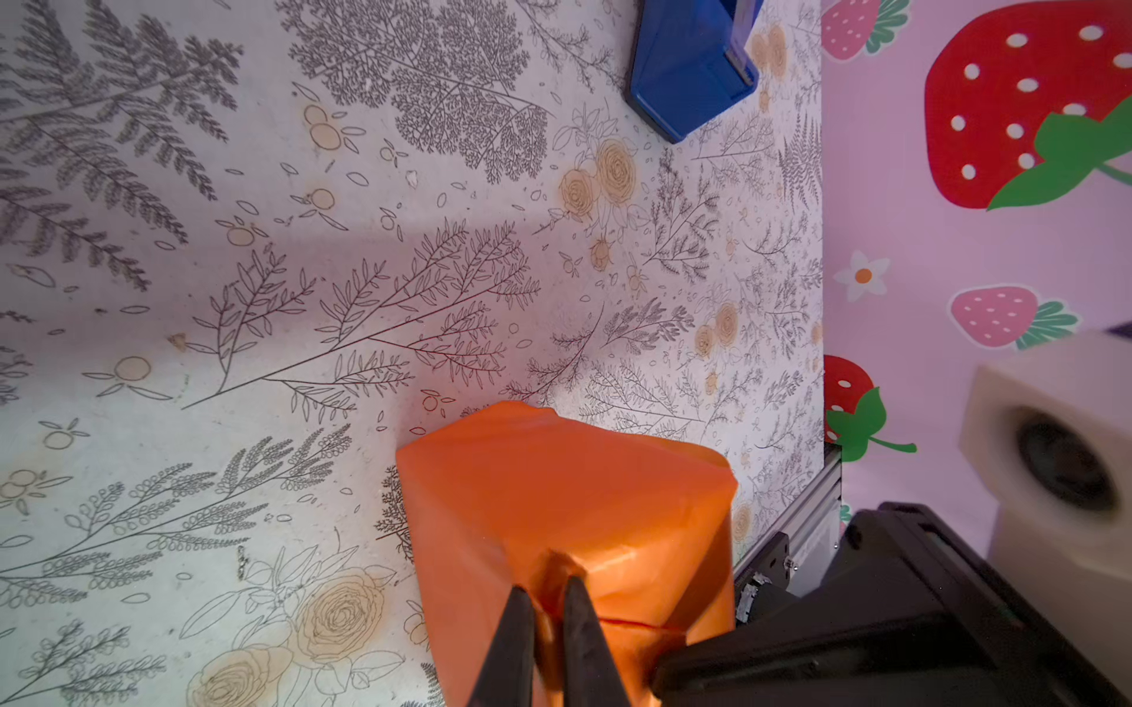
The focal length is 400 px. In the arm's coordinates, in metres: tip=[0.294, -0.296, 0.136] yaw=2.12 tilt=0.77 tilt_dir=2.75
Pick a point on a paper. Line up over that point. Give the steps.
Paper: at (565, 491)
Going straight down, the gripper lands at: (484, 538)
Gap right in the image ≈ 0.022 m
Gap up in the image ≈ 0.013 m
Image right, in the arm's axes = (cos(yaw), sin(yaw)) = (cos(2.12), sin(2.12)) = (-0.522, 0.853)
Image up, in the arm's axes = (-sin(yaw), cos(yaw)) = (-0.853, -0.522)
Move = gap right · image right + gap up · image up = 0.022 · (-0.522, 0.853) + 0.013 · (-0.853, -0.522) = (-0.023, 0.012) m
Goal = tip + move = (0.294, -0.296) + (-0.023, 0.012) = (0.271, -0.284) m
Length of the move = √((-0.023)² + 0.012²) = 0.026 m
Lined up before the move (within 0.02 m)? 0.026 ≥ 0.02, so no
